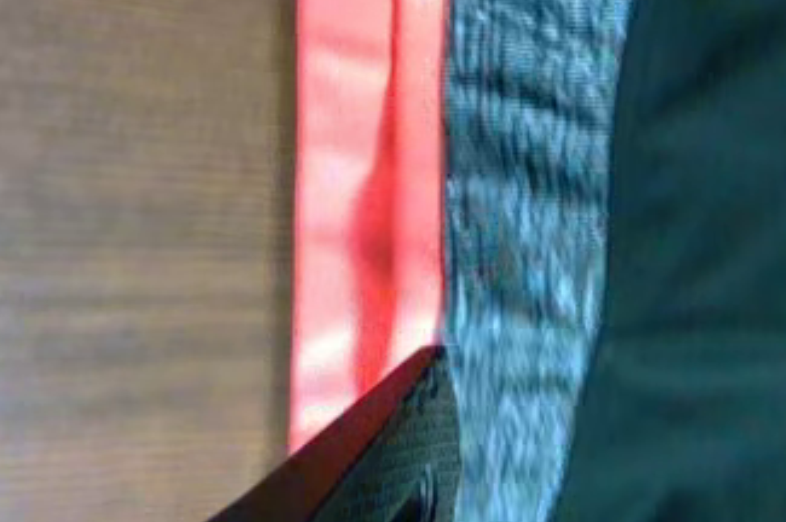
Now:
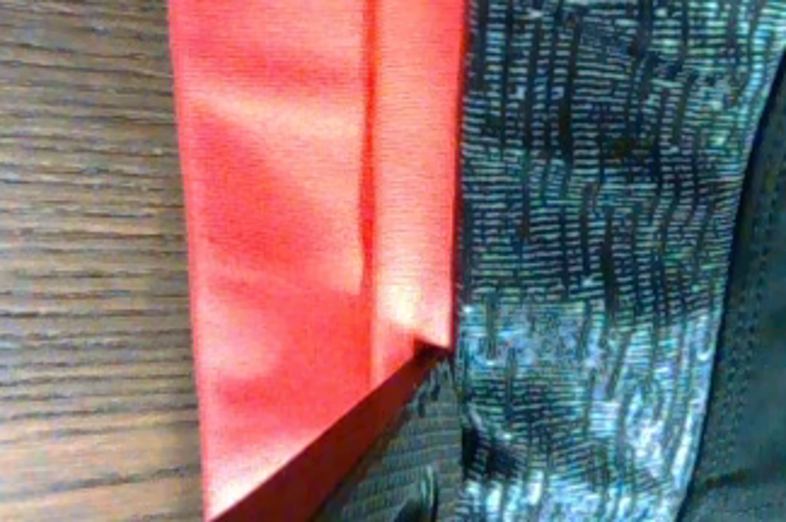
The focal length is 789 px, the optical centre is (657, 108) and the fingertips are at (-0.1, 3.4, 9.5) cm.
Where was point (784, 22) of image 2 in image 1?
[620, 20]
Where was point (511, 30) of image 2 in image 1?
[468, 23]
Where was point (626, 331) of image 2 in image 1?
[544, 211]
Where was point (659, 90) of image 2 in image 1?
[551, 59]
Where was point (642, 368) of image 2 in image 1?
[556, 238]
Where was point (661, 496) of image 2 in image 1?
[576, 336]
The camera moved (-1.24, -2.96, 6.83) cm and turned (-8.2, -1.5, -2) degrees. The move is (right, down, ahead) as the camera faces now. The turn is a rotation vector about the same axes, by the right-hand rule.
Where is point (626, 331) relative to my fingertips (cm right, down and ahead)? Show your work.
In image 1: (544, 211)
Lens distortion: small
Corrected for the turn = (544, 211) rotated by (8.2, 1.5, 2) degrees = (564, 94)
Parallax in y = 94 - 331 = -237 px
Pixels from centre = 94 - 108 = -14 px
Depth = (focal length × move down - pixels from centre × move ahead) / parallax = (789 × (-2.96) - (-14) × 6.83) / (-237) = (-2335.44 - (-95.62)) / (-237) = -2239.82 / (-237) = 9.5 cm
Right of the camera = (x - centre x) × depth / focal length = (626 - 657) × 9.5 / 789 = -0.4 cm
Down from the camera = (y - centre y) × depth / focal length = (331 - 108) × 9.5 / 789 = 2.7 cm
Offset = (right, down, depth) - fingertips = (-0.4, 2.7, 9.5) - (-0.1, 3.4, 9.5) = (-0.3, -0.7, 0.0) cm
Between the fingers? yes
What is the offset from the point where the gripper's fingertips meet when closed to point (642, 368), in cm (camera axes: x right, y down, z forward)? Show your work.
In image 1: (556, 238)
Lens distortion: small
Corrected for the turn = (556, 238) rotated by (8.2, 1.5, 2) degrees = (576, 121)
Parallax in y = 121 - 368 = -247 px
Pixels from centre = 121 - 108 = 13 px
Depth = (focal length × move down - pixels from centre × move ahead) / parallax = (789 × (-2.96) - 13 × 6.83) / (-247) = (-2335.44 - 88.79) / (-247) = -2424.23 / (-247) = 9.8 cm
Right of the camera = (x - centre x) × depth / focal length = (642 - 657) × 9.8 / 789 = -0.2 cm
Down from the camera = (y - centre y) × depth / focal length = (368 - 108) × 9.8 / 789 = 3.2 cm
Offset = (right, down, depth) - fingertips = (-0.2, 3.2, 9.8) - (-0.1, 3.4, 9.5) = (-0.1, -0.2, 0.3) cm
Between the fingers? yes
